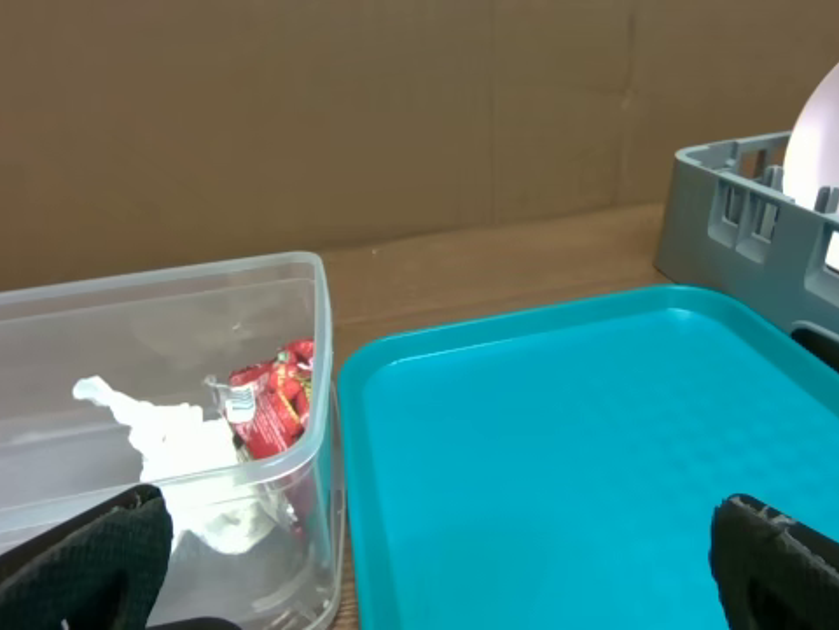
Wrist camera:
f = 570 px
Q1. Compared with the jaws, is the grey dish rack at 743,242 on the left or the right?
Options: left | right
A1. right

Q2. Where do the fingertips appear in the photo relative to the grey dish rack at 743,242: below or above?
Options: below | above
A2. below

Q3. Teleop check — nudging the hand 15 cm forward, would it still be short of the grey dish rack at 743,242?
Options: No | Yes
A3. Yes

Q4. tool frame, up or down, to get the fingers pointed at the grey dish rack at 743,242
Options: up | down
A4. down

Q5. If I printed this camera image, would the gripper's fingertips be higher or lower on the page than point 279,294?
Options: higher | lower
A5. lower

